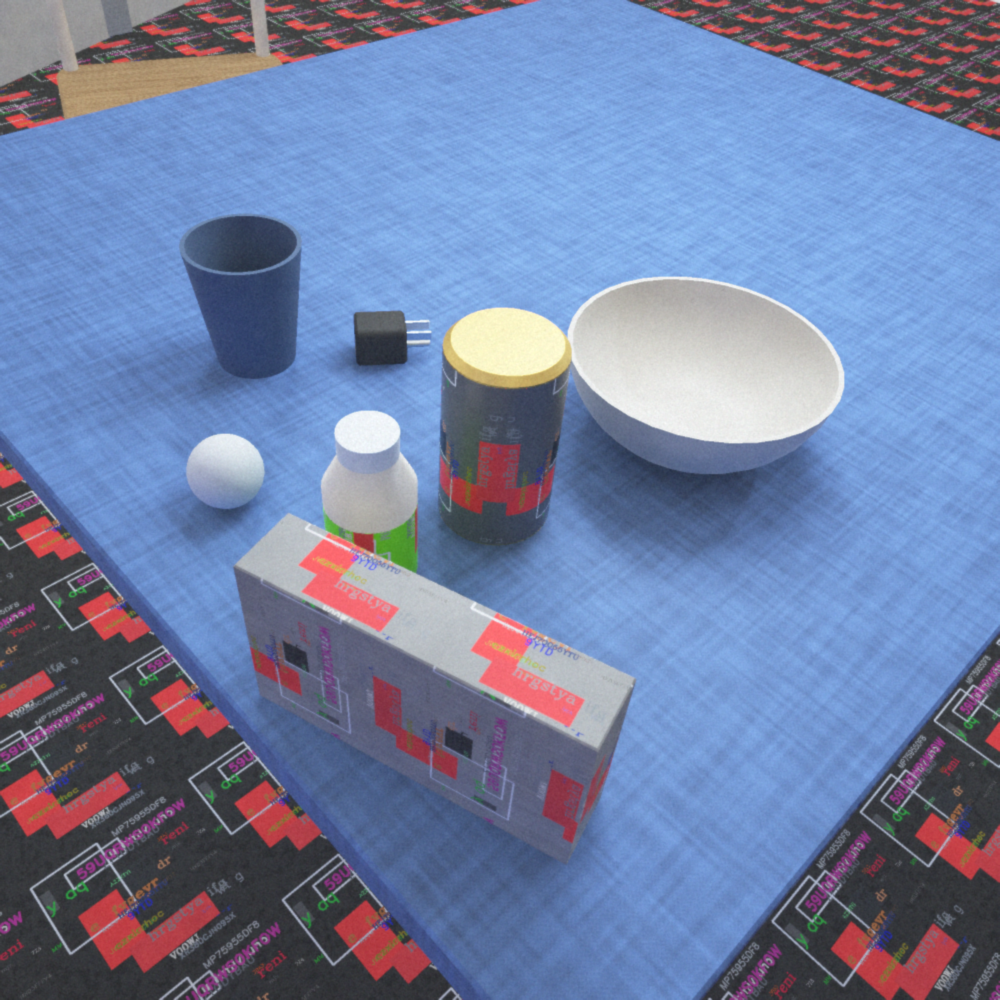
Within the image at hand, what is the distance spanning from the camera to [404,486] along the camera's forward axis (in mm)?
443

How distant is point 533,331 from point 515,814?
9.24 inches

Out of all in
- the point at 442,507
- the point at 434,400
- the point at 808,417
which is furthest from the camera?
the point at 434,400

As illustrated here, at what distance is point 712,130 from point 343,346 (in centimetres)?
53.0

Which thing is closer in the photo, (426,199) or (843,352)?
(843,352)

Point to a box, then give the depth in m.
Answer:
(432, 683), 0.363 m

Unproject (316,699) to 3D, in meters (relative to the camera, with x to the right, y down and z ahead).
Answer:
(-0.084, 0.091, 0.424)

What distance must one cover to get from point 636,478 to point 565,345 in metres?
0.14

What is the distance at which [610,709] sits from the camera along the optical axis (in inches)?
13.66

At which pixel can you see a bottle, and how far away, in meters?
(372, 489), 0.433 meters

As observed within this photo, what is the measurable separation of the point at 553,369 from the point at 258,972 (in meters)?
0.97

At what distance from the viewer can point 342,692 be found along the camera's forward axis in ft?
1.33

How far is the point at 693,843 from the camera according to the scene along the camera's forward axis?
0.41 metres

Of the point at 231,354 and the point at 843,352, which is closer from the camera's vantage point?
the point at 231,354

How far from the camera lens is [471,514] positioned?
0.51 m

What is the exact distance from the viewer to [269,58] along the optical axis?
1.94 metres

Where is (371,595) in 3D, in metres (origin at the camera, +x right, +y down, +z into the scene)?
(-0.052, 0.039, 0.377)

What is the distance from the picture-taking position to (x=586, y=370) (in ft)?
1.99

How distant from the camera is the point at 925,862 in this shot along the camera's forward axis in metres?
1.27
